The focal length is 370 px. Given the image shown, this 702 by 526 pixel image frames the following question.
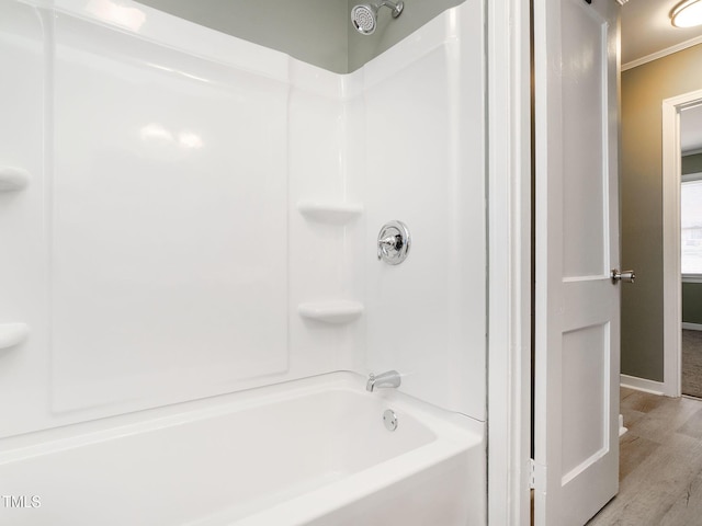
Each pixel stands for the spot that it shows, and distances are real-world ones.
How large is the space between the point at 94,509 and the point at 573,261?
1809 millimetres

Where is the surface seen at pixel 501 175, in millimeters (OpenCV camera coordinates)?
(484, -280, 1192)

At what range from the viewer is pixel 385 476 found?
3.25 feet

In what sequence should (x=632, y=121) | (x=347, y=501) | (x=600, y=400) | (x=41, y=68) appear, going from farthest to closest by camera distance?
1. (x=632, y=121)
2. (x=600, y=400)
3. (x=41, y=68)
4. (x=347, y=501)

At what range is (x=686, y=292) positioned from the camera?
5.34m

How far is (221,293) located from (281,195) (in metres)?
0.49

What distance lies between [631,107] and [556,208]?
7.80 ft

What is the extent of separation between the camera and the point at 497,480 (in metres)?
1.19

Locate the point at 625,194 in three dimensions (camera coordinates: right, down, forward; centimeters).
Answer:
(215, -54, 291)

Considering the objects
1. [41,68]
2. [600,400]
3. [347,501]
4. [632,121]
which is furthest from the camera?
[632,121]

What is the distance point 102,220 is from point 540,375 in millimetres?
1558

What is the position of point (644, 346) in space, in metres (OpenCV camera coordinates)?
(2.24, 0.64, 2.84)

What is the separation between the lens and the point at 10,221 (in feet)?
3.74

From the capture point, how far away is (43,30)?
118cm

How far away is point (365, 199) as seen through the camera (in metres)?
1.75

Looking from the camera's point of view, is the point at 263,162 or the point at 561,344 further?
the point at 263,162

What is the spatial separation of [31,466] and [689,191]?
285 inches

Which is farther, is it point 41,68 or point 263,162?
point 263,162

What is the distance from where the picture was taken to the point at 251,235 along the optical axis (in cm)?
157

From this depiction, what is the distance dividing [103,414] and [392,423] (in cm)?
104

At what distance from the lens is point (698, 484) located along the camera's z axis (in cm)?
170

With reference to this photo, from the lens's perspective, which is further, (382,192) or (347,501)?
(382,192)

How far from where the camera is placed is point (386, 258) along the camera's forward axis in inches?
63.5
